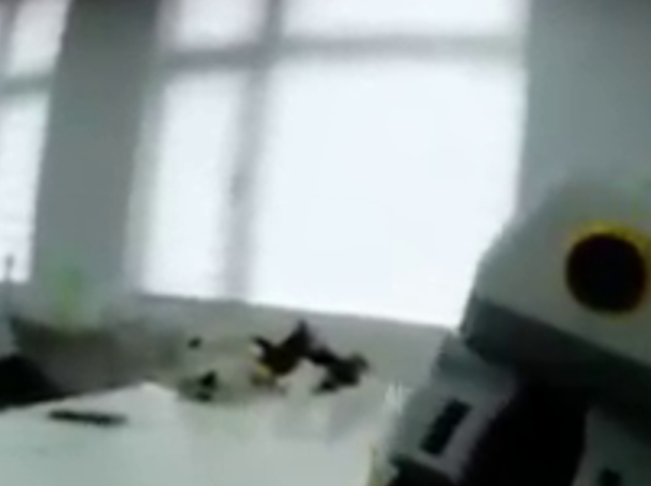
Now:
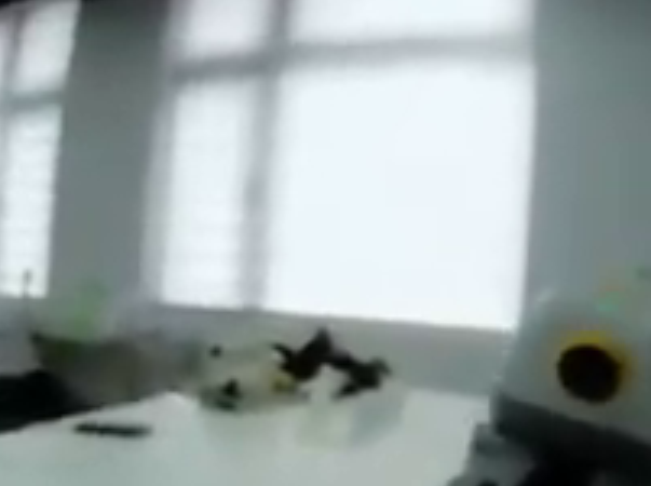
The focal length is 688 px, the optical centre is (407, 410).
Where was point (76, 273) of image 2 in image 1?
[58, 260]
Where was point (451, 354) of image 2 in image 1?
[432, 354]
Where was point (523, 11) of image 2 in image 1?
[516, 12]
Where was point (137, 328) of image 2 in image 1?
[118, 317]
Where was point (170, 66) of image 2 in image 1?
[160, 55]
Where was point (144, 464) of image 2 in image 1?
[119, 453]
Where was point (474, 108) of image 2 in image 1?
[464, 107]
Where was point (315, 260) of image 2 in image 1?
[298, 254]
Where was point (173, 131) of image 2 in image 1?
[161, 121]
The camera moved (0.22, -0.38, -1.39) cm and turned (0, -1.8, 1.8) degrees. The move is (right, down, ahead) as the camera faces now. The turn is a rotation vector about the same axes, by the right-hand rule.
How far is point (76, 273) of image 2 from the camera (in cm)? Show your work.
Same point in image 1: (58, 260)
Lens distortion: too large to triangulate
Depth by eye ≈ 276.6 cm
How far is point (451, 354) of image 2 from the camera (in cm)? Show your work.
Same point in image 1: (432, 354)
Lens distortion: small
Corrected for the turn = (432, 354) rotated by (0, 1.8, -1.8) degrees = (452, 353)
Parallax in x = 452 - 451 = 1 px, too small to triangulate
Depth by eye ≈ 240.9 cm
